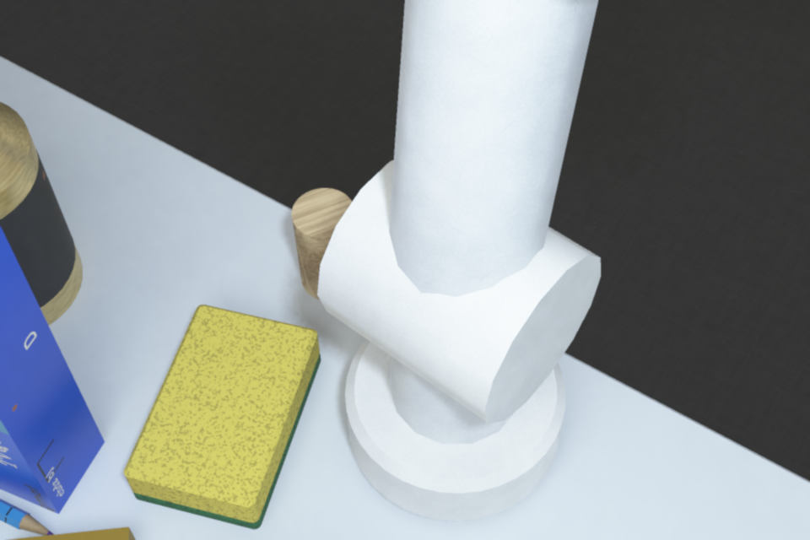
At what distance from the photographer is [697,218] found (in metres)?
1.57

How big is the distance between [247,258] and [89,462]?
125 mm

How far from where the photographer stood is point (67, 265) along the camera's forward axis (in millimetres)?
545

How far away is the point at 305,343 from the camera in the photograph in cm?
51.5

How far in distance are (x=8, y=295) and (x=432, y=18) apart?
0.19 metres

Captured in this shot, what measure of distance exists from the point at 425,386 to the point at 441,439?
38 mm

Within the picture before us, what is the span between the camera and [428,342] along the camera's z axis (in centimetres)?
40.1

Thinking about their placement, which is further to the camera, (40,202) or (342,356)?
(342,356)

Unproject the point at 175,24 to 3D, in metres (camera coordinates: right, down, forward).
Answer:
(-0.350, -0.376, 1.802)

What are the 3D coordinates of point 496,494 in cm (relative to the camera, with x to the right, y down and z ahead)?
(3.7, 9.0, 47.4)

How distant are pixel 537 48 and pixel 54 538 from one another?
0.29 meters

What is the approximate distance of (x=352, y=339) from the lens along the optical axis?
545 mm

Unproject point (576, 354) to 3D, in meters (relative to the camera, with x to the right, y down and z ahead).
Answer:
(0.211, 0.104, 1.451)

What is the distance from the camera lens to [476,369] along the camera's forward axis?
0.39 metres

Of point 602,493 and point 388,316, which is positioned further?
point 602,493

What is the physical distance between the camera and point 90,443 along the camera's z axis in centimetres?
50.3

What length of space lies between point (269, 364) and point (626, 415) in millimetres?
158

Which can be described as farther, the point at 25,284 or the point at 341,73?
the point at 341,73

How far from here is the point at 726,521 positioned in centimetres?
49.1

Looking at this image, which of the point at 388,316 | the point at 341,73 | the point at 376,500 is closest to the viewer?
the point at 388,316

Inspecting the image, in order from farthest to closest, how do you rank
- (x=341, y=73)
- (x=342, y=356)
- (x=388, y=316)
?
(x=341, y=73)
(x=342, y=356)
(x=388, y=316)

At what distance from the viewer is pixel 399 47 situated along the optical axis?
1.76 m

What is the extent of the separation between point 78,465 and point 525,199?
9.65 inches
